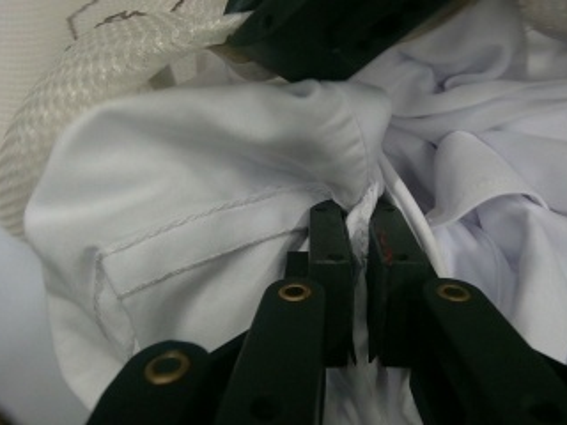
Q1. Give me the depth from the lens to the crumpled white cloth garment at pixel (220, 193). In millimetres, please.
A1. Estimated at 91mm.

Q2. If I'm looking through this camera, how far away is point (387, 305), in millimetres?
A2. Its depth is about 71mm.

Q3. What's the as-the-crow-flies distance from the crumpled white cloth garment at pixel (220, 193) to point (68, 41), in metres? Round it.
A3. That's roughly 0.22m.

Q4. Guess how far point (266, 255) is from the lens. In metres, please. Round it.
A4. 0.09m.

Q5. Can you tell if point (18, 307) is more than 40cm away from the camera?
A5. no

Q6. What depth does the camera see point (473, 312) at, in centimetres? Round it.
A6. About 6cm from the camera.

